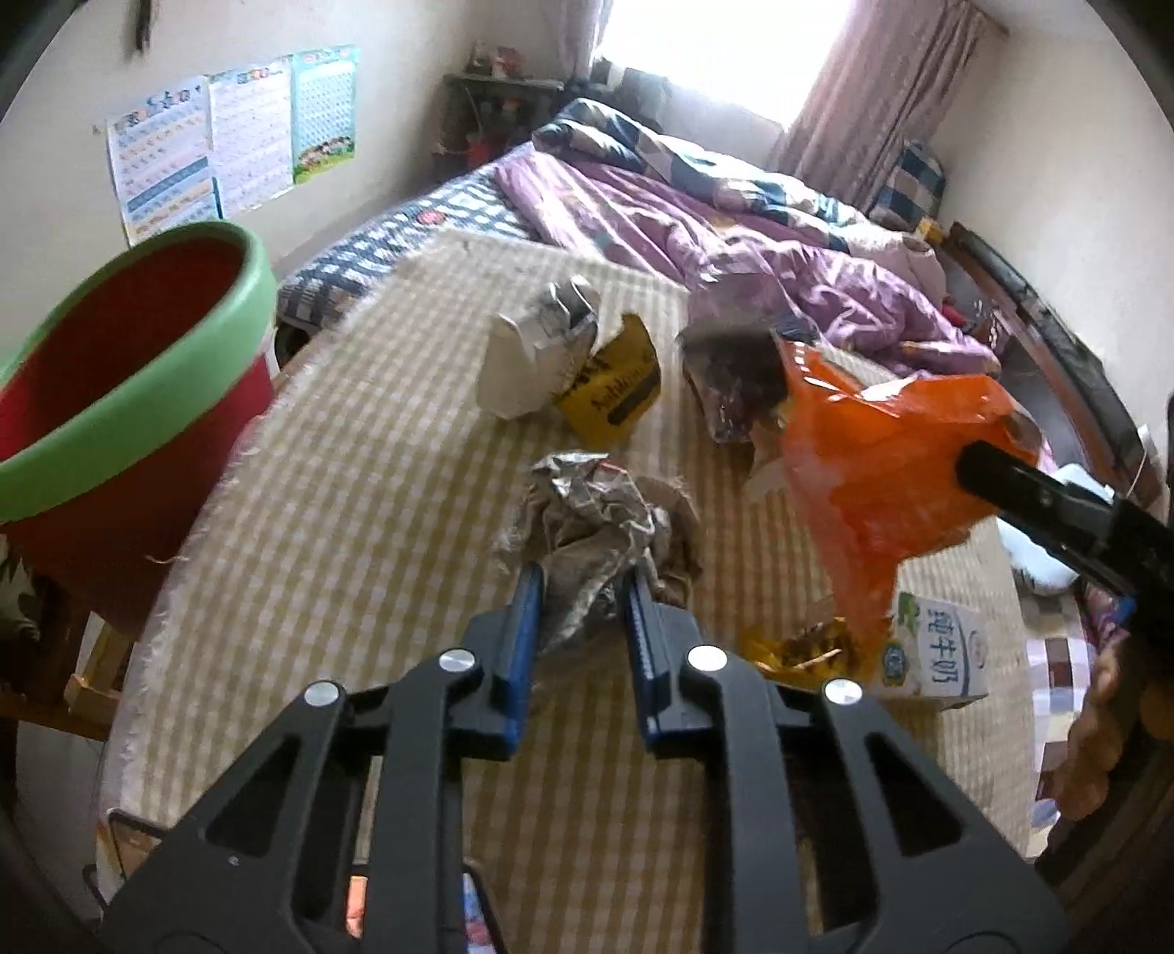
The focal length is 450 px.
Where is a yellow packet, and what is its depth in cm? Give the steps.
Pixel: (617, 385)
Opposite edges: (577, 435), (651, 343)
Span in the image = sqrt((651 - 577)**2 + (435 - 343)**2) = 118 px
Actual span ~ 5.6 cm
Distance = focal length * actual span / span in the image = 450 * 5.6 / 118 = 21.4 cm
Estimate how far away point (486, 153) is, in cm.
218.7
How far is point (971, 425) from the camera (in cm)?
11.1
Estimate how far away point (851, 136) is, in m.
1.733
